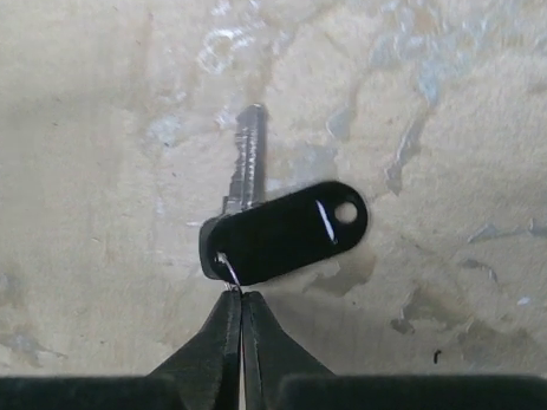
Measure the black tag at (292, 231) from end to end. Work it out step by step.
Actual size ≈ 5.4 cm
Opposite edges: (201, 263), (365, 207)
Size in pixels = √((365 - 201)² + (263 - 207)²) = 173 px
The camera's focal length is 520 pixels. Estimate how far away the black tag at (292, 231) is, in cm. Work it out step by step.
Depth = focal length × actual size / size in pixels = 520 × 5.4 / 173 = 16.2 cm
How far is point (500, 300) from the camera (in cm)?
14.4
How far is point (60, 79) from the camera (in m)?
0.165
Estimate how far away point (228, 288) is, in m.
0.165
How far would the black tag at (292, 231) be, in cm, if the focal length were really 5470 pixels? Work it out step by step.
Depth = focal length × actual size / size in pixels = 5470 × 5.4 / 173 = 170.7 cm
